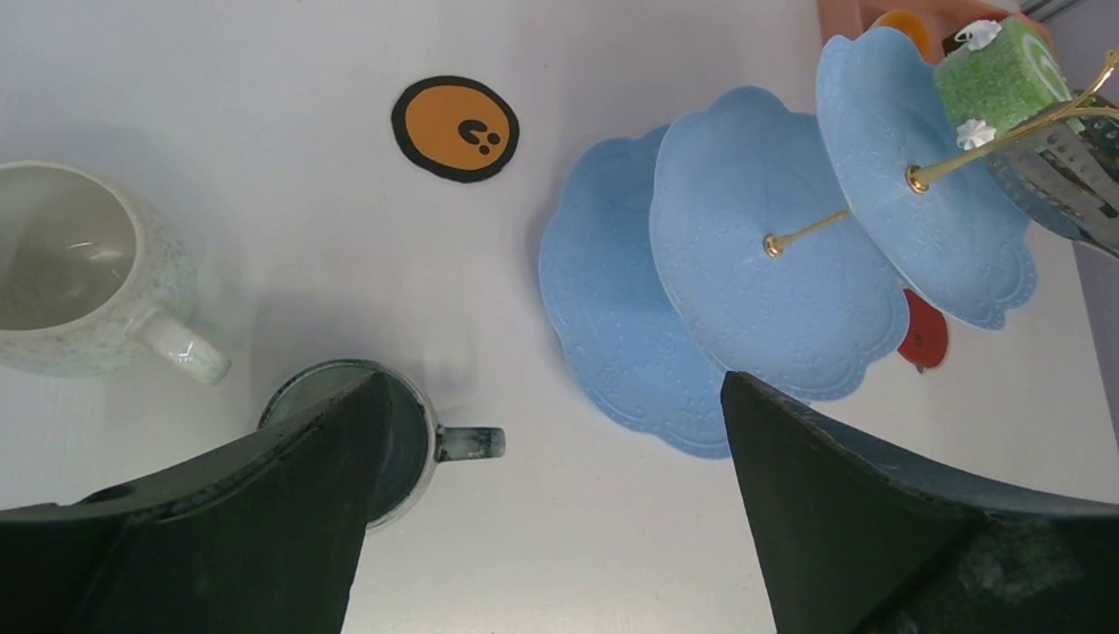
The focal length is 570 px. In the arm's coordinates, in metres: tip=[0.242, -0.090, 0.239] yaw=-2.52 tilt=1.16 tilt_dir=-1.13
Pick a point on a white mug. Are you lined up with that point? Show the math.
White mug: at (99, 276)
Where the gripper would land if it went straight down: (443, 422)
Gap right in the image ≈ -0.177 m
Gap up in the image ≈ 0.078 m
Image right, in the arm's axes = (cos(yaw), sin(yaw)) = (cos(-2.52), sin(-2.52)) = (-0.813, -0.582)
Image up, in the arm's axes = (-sin(yaw), cos(yaw)) = (0.582, -0.813)
Move = gap right × image right + gap up × image up = -0.177 × (-0.813, -0.582) + 0.078 × (0.582, -0.813) = (0.189, 0.040) m
Target = tip + move = (0.242, -0.090) + (0.189, 0.040) = (0.431, -0.050) m
Length of the move = √(0.189² + 0.040²) = 0.193 m
Lined up (within 0.02 m)? 0.193 ≥ 0.02, so no
